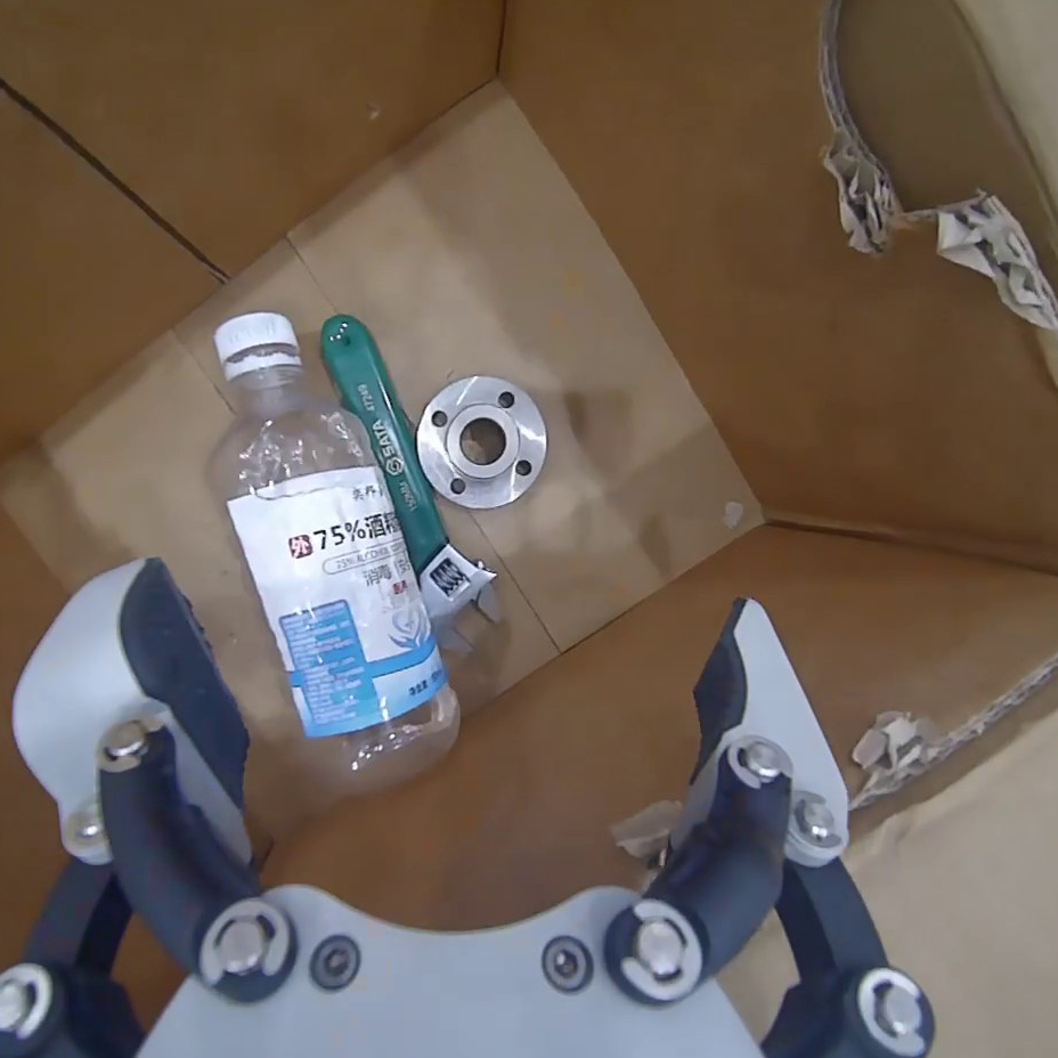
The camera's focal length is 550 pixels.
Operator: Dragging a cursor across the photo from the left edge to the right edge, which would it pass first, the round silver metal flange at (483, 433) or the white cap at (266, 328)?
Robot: The white cap.
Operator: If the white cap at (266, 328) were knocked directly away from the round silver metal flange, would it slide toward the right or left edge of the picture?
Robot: Left.
